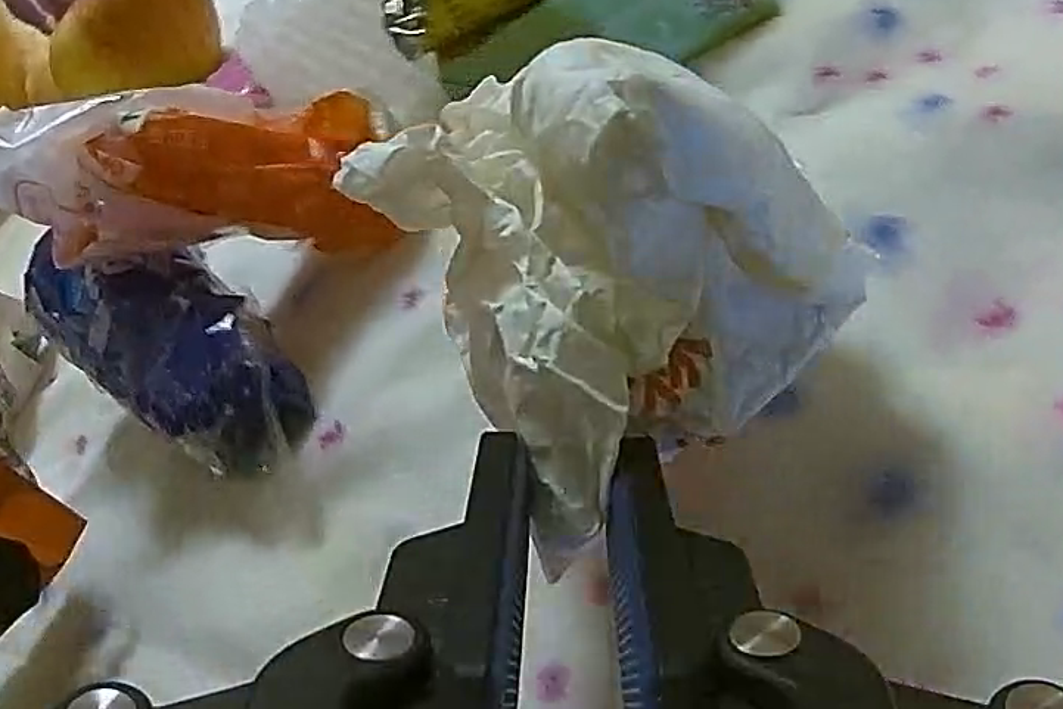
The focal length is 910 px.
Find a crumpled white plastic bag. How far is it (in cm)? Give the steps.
Pixel: (627, 233)
Opposite edges: (463, 357), (801, 171)
Size in pixels = √((801 − 463)² + (357 − 171)²) = 386 px
Physical size ≈ 5.1 cm
Distance = focal length × physical size ÷ size in pixels = 910 × 5.1 ÷ 386 = 12.0 cm
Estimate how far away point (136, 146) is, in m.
0.20
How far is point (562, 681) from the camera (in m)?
0.13
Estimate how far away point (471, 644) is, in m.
0.08
